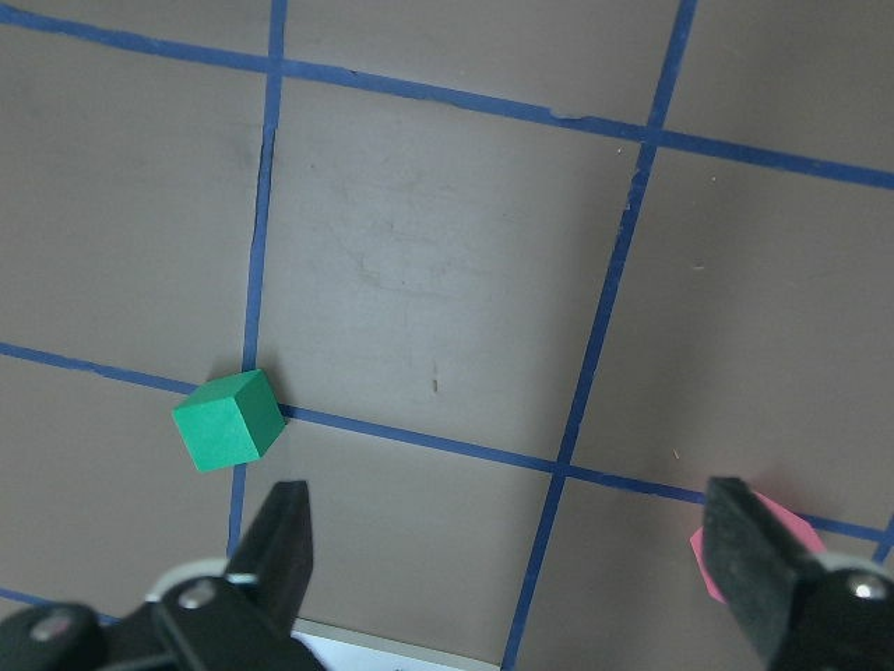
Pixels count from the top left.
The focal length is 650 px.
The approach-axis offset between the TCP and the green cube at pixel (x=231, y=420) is 26.6 cm.
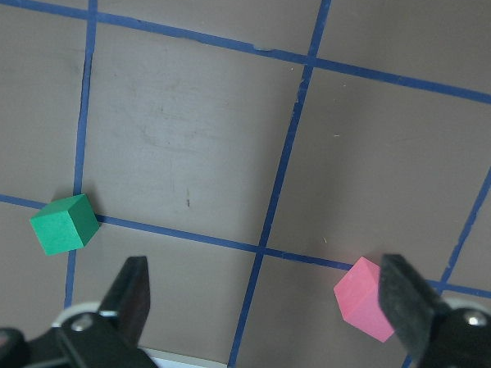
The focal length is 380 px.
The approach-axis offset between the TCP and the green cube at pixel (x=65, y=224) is 26.0 cm.
